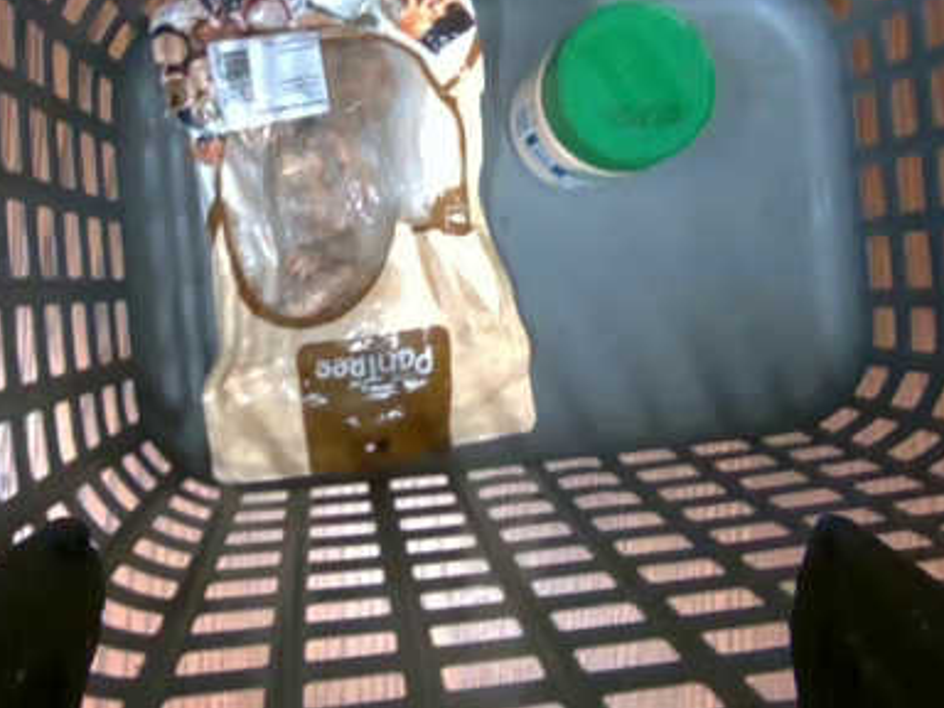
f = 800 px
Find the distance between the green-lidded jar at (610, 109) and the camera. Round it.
roughly 0.31 metres
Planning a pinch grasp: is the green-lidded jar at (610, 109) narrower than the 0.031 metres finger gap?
no
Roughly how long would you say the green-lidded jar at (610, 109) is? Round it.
roughly 0.09 metres
